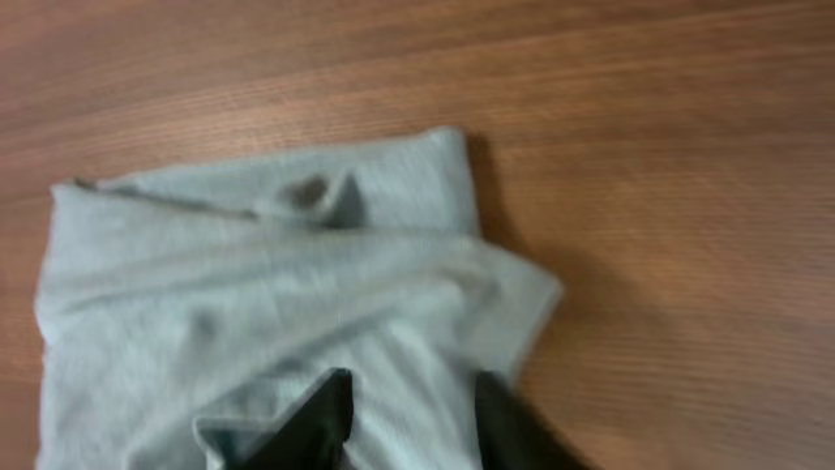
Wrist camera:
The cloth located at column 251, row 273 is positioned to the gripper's left.
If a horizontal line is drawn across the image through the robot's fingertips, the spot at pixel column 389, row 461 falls below it.
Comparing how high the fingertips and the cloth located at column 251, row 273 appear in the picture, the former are lower.
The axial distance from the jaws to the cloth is 9 centimeters.
